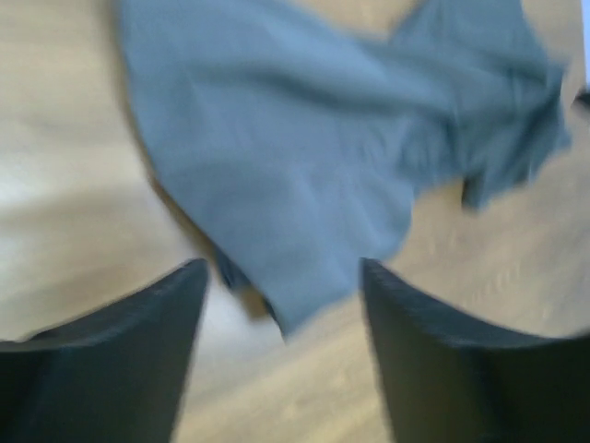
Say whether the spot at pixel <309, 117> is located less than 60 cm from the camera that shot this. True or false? true
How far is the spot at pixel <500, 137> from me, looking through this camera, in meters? 0.339 m
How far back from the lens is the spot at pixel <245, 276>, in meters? 0.223 m
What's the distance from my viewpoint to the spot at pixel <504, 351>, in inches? 1.9 in
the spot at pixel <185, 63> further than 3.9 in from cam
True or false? true
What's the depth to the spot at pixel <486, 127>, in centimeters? 33.1 cm
